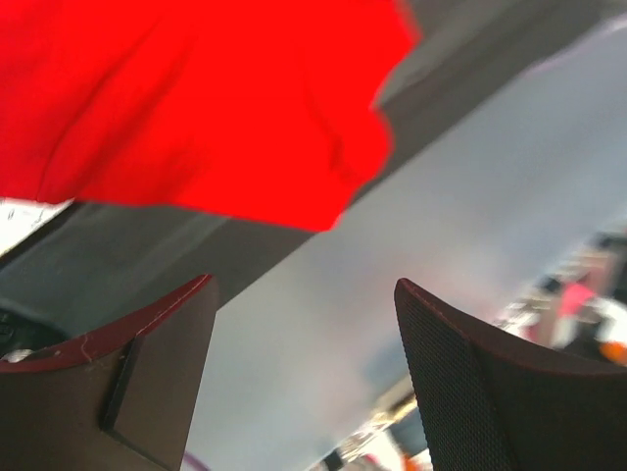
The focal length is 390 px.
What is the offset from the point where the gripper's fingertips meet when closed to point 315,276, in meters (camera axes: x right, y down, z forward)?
(0.010, 0.012, 0.163)

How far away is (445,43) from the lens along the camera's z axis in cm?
24.1

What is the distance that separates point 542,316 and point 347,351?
408 mm

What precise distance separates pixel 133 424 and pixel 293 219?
0.186 metres

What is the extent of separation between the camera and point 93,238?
0.679ft

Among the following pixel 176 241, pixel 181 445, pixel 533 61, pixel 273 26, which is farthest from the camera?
pixel 533 61

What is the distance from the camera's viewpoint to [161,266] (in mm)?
237

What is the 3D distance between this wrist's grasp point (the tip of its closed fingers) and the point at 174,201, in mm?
102

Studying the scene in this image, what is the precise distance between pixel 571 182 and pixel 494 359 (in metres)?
0.454

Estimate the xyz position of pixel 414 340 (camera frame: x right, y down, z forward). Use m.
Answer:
(0.034, 0.032, 0.119)

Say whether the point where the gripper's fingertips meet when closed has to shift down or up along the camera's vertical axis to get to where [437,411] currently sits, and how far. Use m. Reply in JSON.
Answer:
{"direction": "down", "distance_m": 0.027}

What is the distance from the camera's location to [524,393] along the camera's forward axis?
60 mm

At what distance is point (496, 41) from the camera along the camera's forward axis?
0.854ft

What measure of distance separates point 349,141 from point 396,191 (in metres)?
0.079

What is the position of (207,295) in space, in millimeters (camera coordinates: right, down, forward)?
(-36, 21, 140)

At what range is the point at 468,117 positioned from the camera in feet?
0.952

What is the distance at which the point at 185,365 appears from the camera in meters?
0.114

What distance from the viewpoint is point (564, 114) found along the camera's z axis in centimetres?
34.9

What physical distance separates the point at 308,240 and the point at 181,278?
0.093 m

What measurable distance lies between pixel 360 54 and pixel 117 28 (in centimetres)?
12.2

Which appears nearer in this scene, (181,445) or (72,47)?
(181,445)

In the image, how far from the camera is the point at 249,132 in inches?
8.12

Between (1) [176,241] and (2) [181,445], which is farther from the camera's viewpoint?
(1) [176,241]

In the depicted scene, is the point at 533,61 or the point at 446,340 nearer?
the point at 446,340

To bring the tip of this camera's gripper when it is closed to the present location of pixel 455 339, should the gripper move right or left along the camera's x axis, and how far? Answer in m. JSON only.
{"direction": "right", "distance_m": 0.035}

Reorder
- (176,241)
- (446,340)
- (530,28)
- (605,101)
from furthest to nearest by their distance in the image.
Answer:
(605,101) → (530,28) → (176,241) → (446,340)

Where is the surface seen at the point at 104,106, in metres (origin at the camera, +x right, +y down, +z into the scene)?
(-0.088, -0.058, 0.166)
